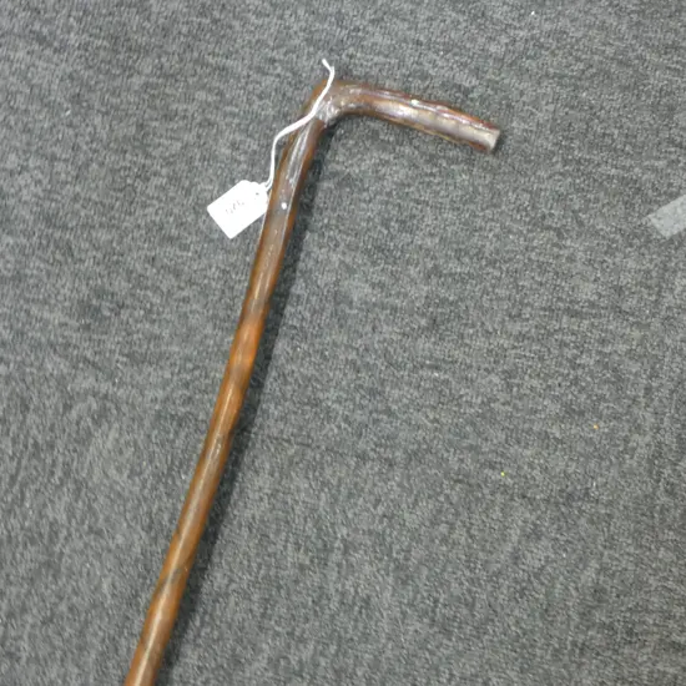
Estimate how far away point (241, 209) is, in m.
1.473
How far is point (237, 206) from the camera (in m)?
1.473
